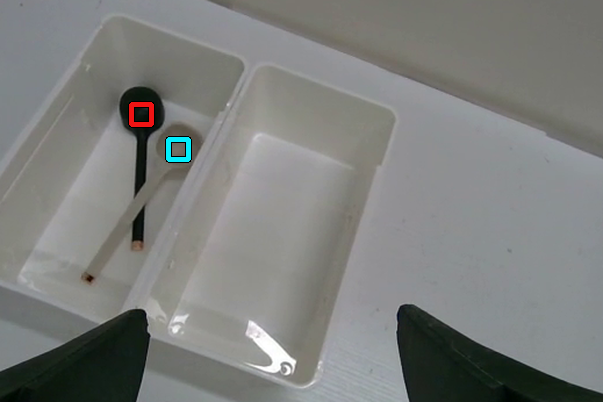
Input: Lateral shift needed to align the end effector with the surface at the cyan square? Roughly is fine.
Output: I'd say 10 centimetres left.
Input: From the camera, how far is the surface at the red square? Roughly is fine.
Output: Close to 46 centimetres.
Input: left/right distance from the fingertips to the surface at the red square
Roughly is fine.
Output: Something like 14 centimetres left.
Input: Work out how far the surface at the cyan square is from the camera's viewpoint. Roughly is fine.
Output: 46 centimetres, roughly.
